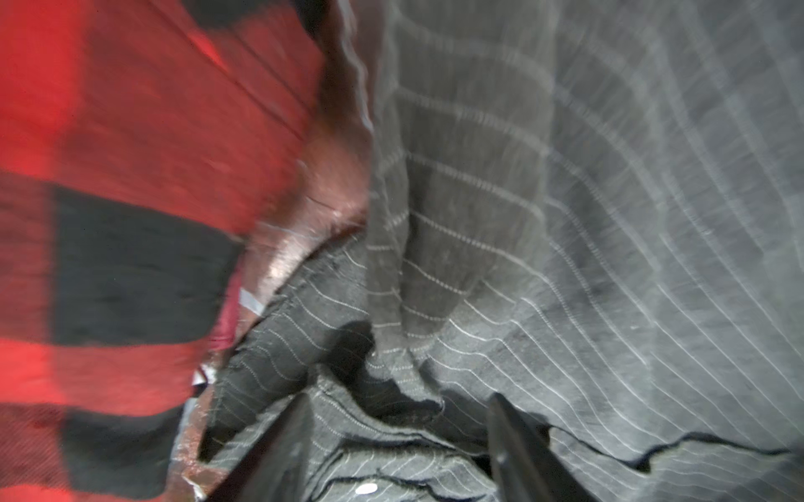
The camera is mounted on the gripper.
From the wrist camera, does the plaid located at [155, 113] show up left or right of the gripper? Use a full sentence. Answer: To bring the tool in line with the plaid located at [155, 113], nudge it left.
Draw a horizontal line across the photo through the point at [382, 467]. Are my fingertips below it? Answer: No.
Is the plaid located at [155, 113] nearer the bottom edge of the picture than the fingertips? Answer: No.
